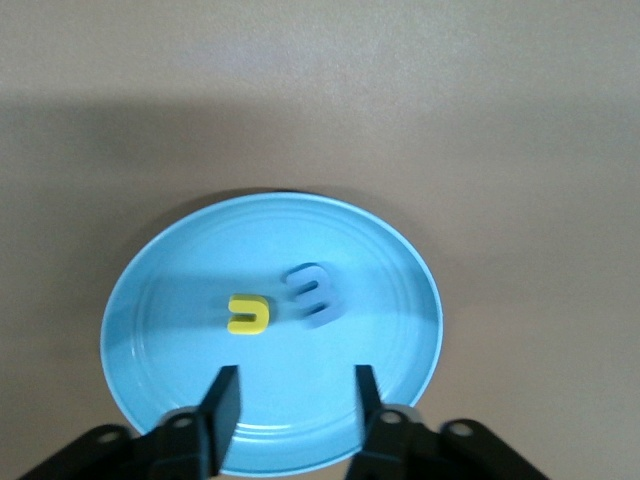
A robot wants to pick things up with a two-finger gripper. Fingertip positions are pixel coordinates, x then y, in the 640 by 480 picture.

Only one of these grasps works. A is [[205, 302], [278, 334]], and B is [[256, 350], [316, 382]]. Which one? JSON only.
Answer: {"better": "A", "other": "misses"}

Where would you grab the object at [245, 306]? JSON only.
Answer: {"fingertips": [[209, 311], [285, 317]]}

